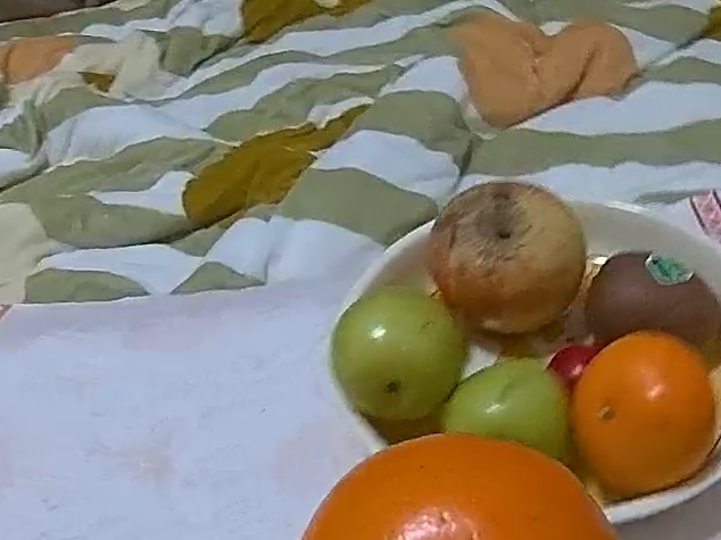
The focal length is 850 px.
If the orange fruit at (x=645, y=413) were picked up and set down at the pink-bordered towel at (x=76, y=479), it would have traveled across the image to the left.
In this photo, the way the pink-bordered towel at (x=76, y=479) must go, left or right, to reach the brown kiwi is right.
To sit at the horizontal centre of the frame, the blotchy apple should move left.
the on-screen vertical direction for getting the brown kiwi to the orange fruit at (x=645, y=413) is down
Vertical direction in the photo, the blotchy apple to the orange fruit at (x=645, y=413): down.
Vertical direction of the blotchy apple from the pink-bordered towel at (x=76, y=479) in the frame: up
